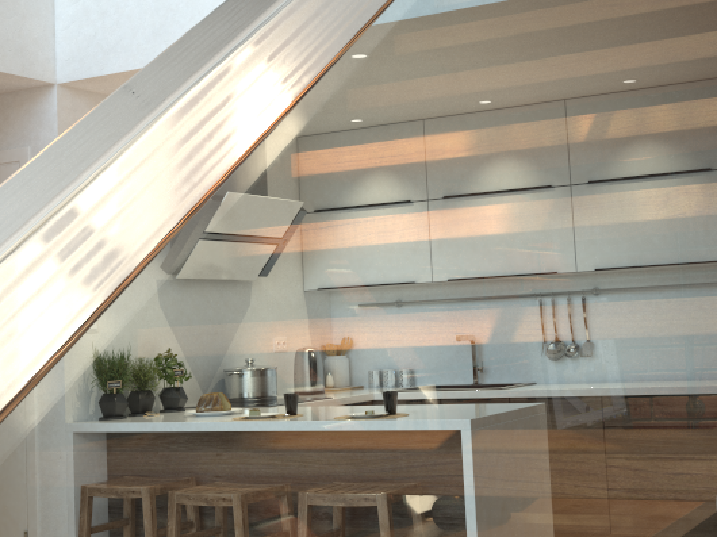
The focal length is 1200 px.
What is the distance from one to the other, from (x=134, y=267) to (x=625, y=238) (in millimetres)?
373

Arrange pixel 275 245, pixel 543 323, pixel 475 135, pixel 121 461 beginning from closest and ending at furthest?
pixel 121 461, pixel 275 245, pixel 475 135, pixel 543 323

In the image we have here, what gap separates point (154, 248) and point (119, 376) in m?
0.03

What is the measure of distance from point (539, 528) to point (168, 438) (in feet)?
0.73

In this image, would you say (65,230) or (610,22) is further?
(610,22)

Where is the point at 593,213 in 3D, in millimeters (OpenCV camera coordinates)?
(105, -25, 533)

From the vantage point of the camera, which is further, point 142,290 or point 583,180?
point 583,180

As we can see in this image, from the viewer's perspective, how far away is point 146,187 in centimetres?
25

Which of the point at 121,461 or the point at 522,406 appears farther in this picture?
the point at 522,406

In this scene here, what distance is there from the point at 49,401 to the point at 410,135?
0.58ft

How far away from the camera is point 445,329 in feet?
1.27

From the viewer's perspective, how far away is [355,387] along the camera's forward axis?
0.33 m

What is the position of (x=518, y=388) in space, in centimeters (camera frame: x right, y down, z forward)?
(6, 4, 44)

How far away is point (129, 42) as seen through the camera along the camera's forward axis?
5.32 m

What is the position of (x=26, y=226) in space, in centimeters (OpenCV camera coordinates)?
(-6, -1, 22)

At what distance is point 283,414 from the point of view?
0.99ft

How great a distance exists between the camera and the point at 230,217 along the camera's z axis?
287 millimetres

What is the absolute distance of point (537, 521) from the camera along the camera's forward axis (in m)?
0.45

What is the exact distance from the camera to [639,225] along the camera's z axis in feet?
1.96

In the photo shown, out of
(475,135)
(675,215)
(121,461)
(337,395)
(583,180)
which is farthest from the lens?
(675,215)

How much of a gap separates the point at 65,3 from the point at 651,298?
208 inches

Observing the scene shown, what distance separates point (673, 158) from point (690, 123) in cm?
6

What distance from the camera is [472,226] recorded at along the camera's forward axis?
414 mm
